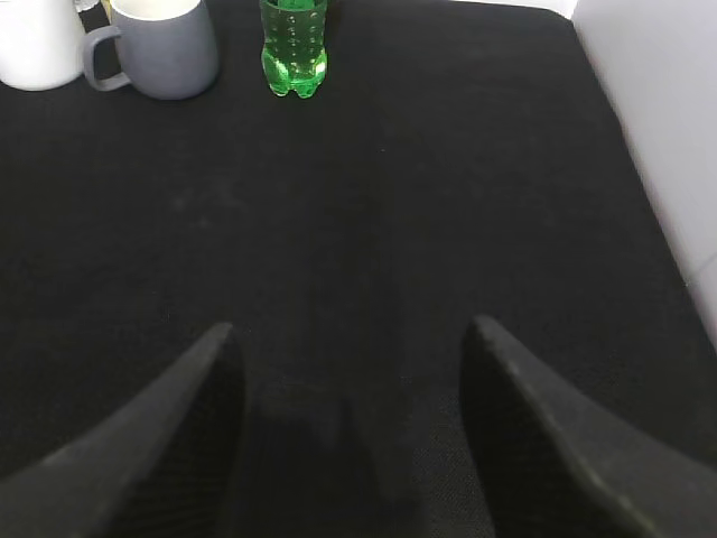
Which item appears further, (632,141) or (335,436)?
(632,141)

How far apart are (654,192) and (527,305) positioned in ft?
0.62

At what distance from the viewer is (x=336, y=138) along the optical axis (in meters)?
0.49

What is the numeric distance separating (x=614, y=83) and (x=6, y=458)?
60.1cm

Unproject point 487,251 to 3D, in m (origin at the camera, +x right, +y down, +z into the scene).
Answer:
(0.099, 0.002, 0.427)

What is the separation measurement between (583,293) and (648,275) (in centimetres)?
5.9

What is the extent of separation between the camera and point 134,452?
76mm

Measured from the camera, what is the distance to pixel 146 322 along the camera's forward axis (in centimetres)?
36.5

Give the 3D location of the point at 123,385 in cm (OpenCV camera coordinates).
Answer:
(-14.5, 8.3, 33.8)

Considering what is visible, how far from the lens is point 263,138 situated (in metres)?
0.48

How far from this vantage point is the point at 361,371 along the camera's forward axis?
358 mm

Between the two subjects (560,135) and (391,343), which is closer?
(391,343)

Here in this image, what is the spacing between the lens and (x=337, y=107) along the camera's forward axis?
0.52 metres

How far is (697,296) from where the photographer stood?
1.398 ft

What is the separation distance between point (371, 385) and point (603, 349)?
164mm

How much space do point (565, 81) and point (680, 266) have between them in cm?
23.1

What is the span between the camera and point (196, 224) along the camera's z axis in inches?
16.49

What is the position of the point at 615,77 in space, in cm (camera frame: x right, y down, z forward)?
(26.1, -17.5, 56.8)

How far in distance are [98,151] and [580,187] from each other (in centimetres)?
40.9

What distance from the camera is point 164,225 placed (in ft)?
1.36
